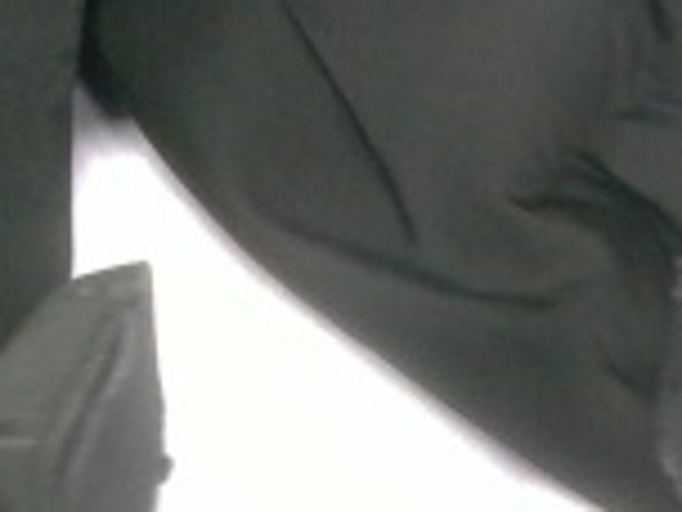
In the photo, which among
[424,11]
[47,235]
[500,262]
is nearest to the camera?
[47,235]

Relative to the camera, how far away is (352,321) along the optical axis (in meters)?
0.119

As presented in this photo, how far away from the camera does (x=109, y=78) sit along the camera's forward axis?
13.5 centimetres

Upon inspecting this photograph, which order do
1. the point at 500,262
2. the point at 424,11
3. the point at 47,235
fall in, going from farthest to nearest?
1. the point at 424,11
2. the point at 500,262
3. the point at 47,235

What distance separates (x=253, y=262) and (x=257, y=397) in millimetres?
17

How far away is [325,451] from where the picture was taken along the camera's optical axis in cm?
12.1

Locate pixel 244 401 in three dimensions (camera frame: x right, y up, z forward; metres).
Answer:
(-0.012, -0.018, 0.122)

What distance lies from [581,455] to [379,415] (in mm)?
26

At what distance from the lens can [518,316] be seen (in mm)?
130

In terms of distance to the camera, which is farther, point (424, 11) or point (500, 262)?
point (424, 11)

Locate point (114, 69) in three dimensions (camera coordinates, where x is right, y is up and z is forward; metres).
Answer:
(-0.031, 0.026, 0.135)

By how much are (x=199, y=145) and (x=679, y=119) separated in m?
0.093

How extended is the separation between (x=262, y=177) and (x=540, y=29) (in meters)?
0.068

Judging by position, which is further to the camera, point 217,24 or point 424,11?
point 424,11

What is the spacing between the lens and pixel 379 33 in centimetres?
16.5

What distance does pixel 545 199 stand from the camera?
156 millimetres

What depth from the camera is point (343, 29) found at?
0.533ft

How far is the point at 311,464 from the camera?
0.120 metres

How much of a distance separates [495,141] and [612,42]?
41 mm

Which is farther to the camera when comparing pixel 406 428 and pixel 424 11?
pixel 424 11

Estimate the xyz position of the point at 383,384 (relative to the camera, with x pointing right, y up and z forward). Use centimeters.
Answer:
(0.5, -1.5, 11.4)

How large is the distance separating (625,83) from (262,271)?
90 millimetres

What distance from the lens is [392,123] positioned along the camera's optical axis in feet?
0.497
